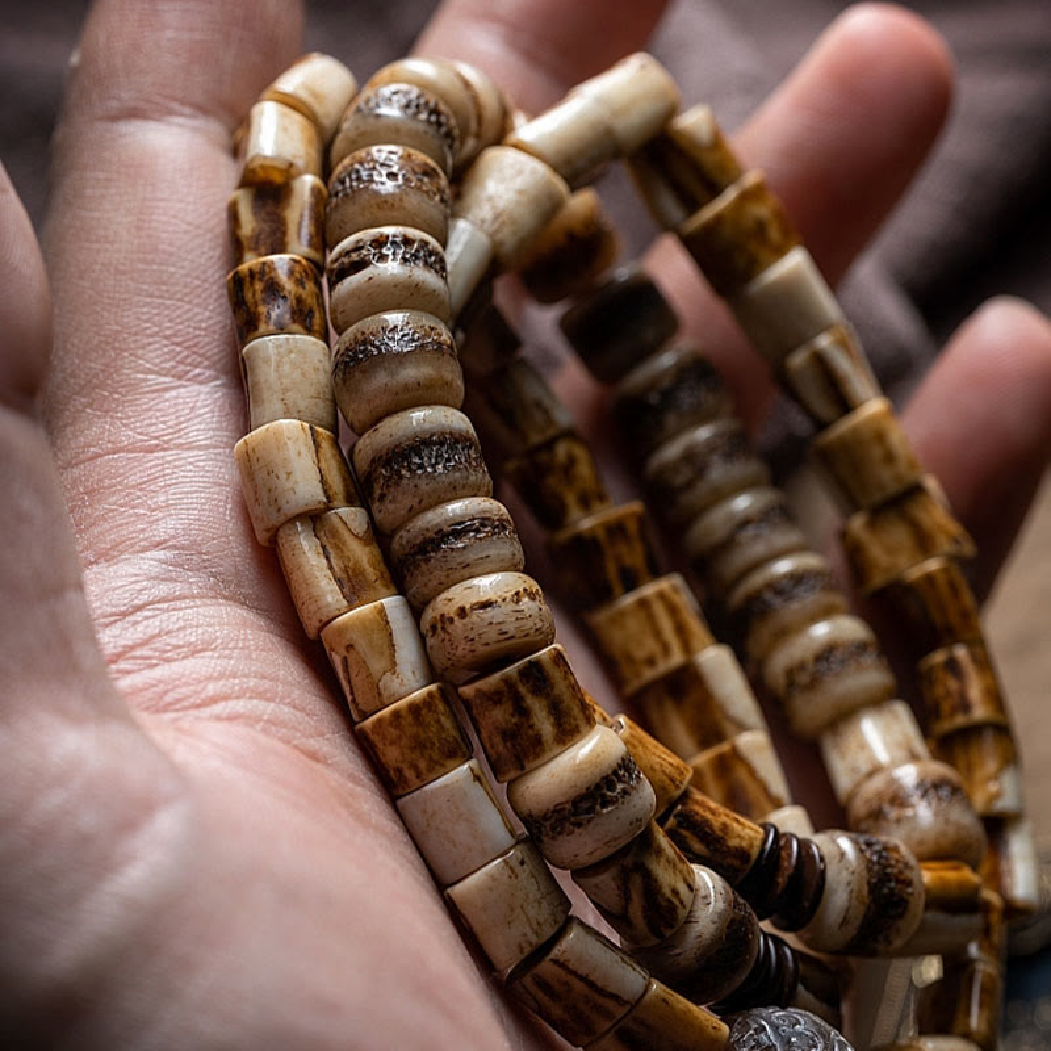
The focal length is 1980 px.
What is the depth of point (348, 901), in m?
0.15
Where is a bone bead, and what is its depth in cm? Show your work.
Position in the image: (583, 800)
Endpoints: (531, 833), (637, 767)
Apparent size = √((637 - 531)² + (833 - 767)²) = 125 px
Physical size ≈ 1.0 cm
Depth = focal length × physical size / apparent size = 1980 × 1.0 / 125 = 15.8 cm
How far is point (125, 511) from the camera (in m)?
0.17
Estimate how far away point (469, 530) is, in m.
0.16
